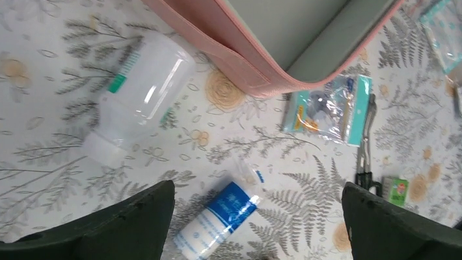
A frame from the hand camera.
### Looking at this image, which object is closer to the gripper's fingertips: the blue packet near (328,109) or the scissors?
blue packet

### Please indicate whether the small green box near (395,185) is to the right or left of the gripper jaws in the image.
right

